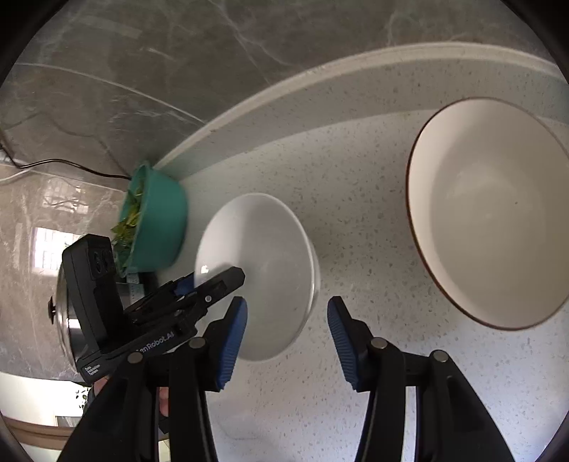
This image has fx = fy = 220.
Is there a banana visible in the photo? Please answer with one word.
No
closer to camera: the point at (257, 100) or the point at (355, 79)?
The point at (355, 79).
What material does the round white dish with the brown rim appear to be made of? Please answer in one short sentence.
The dish appears to be made of ceramic.
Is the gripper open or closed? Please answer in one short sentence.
The gripper is open.
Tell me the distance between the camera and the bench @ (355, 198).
6.4in.
